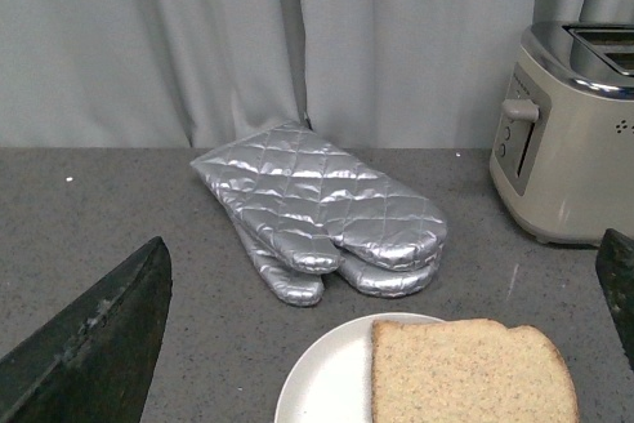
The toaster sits 40.8 centimeters from the gripper's fingertips.
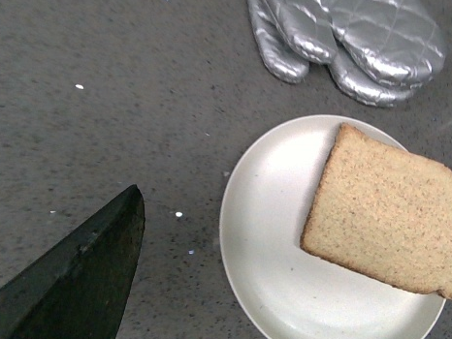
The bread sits 22.6 centimeters from the gripper's fingertips.
